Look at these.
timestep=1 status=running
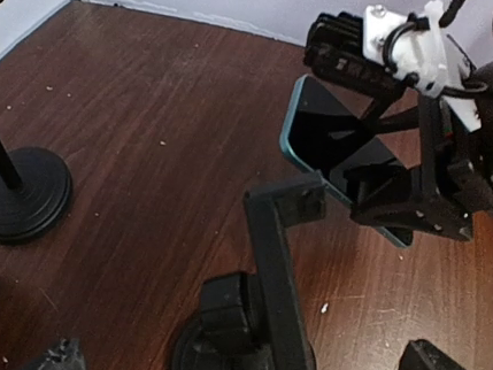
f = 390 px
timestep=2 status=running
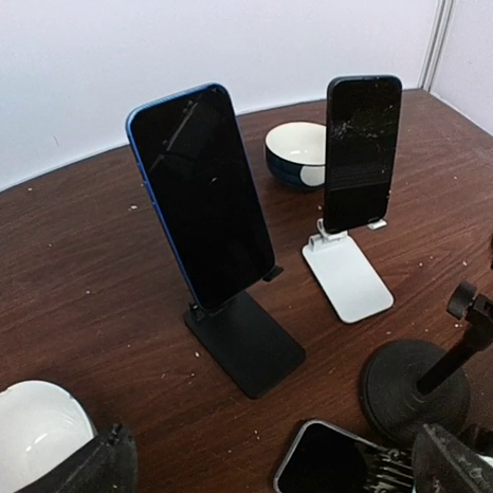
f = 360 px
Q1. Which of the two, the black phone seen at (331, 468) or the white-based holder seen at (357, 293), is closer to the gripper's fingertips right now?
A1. black phone

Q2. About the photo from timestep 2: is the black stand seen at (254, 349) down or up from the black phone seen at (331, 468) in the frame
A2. up

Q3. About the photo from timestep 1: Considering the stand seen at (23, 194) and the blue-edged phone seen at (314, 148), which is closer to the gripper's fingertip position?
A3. blue-edged phone

